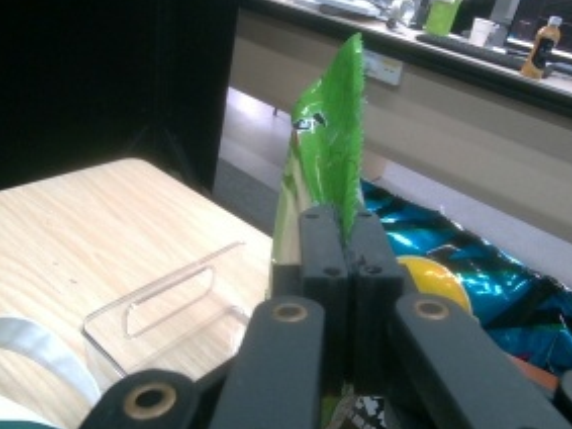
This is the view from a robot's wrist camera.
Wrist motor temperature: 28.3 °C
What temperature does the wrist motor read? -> 28.3 °C
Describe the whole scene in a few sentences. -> A dark gripper is in front of the camera, closed on a shiny green packet above a light wood table. A clear plastic container sits to the left and a shiny blue bag is to the right. Behind them is a long counter with a bottle, a white cup and other items on it.
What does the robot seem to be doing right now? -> It seems to be picking up or moving a green packet with its gripper.
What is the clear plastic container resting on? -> The clear plastic container is on the light wood table.
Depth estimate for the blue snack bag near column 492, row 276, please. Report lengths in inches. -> That's 8 inches.
